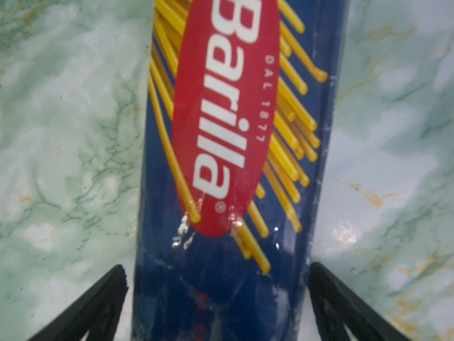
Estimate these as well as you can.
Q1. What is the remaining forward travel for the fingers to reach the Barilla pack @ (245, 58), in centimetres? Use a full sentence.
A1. Projected onto the approach axis, the distance from the fingertips to the Barilla pack @ (245, 58) comes to 1.0 cm.

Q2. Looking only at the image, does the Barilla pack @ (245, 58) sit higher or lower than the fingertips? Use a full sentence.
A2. In the image, the Barilla pack @ (245, 58) appears higher than the fingertips.

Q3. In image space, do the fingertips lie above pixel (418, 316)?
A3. Yes.

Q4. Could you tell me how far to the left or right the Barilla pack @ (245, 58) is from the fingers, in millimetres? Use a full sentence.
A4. Measured left/right from the fingertips, the Barilla pack @ (245, 58) sits 11 mm right.

